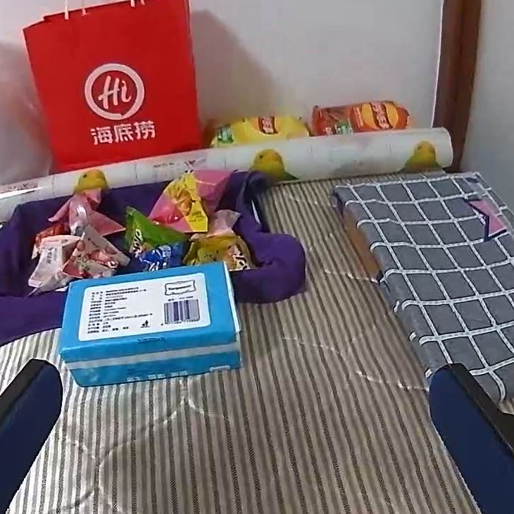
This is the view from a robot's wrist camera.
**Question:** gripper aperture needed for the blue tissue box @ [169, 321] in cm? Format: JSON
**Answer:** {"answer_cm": 9.8}

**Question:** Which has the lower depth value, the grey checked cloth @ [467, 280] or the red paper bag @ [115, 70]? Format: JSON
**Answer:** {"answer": "grey checked cloth"}

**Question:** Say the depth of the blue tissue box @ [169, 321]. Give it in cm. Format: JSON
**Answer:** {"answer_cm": 35.4}

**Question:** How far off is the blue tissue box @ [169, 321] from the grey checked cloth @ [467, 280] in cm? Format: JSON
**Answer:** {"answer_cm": 30.7}

